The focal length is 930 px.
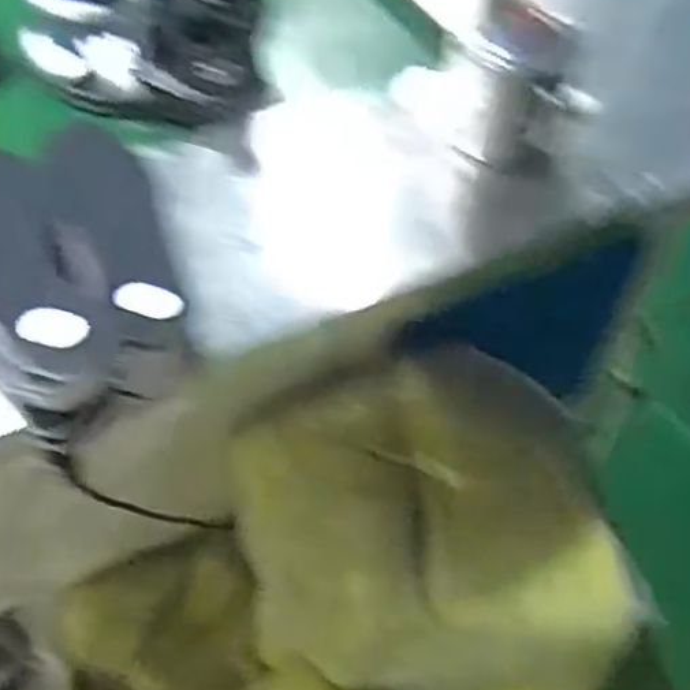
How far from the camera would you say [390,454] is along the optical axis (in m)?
0.926

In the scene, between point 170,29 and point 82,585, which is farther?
point 82,585

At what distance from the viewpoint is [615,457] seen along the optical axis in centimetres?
159.4

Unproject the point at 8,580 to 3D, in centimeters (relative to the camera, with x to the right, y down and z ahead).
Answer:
(-35.2, 24.6, 95.8)

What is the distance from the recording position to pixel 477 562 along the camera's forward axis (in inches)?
33.14

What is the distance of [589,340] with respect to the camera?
1267 mm

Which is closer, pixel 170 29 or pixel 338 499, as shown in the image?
pixel 170 29

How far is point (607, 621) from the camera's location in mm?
820

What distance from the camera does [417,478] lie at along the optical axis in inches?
35.59

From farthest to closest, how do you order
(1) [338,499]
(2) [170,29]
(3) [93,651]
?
(3) [93,651], (1) [338,499], (2) [170,29]

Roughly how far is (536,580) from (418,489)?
140 mm

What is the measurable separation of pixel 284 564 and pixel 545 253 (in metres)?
0.384

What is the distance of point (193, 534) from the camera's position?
3.550 ft

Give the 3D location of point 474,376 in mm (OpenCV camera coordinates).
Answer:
(135, 33, 961)

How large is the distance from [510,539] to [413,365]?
0.215 metres

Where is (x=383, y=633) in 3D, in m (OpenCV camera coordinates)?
(0.035, 0.266, 0.845)

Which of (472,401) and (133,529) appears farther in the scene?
(133,529)

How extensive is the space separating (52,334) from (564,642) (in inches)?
20.86

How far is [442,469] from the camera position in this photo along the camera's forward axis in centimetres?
90.0

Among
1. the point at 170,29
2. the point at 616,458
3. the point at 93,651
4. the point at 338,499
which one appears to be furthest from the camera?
the point at 616,458

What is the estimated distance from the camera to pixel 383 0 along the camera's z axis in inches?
40.58

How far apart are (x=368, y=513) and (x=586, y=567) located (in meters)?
0.209

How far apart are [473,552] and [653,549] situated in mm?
814
